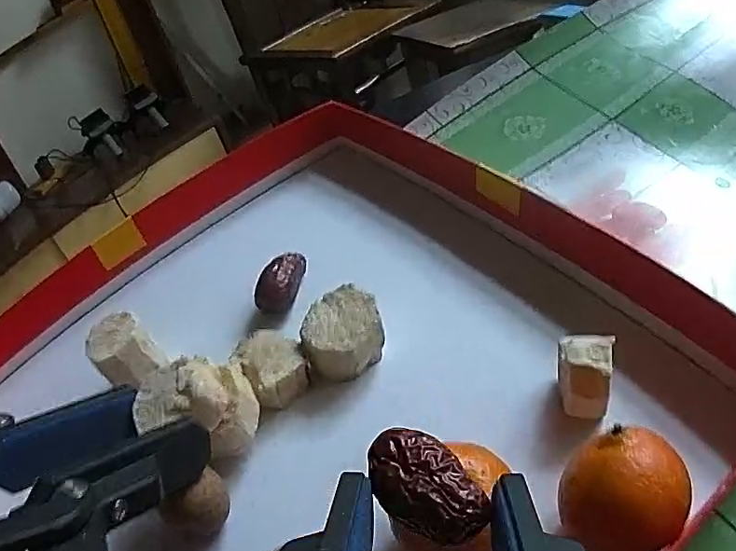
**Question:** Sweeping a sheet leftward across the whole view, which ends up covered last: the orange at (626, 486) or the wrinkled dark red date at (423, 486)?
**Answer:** The wrinkled dark red date.

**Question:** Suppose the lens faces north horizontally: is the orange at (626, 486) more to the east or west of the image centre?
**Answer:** East.

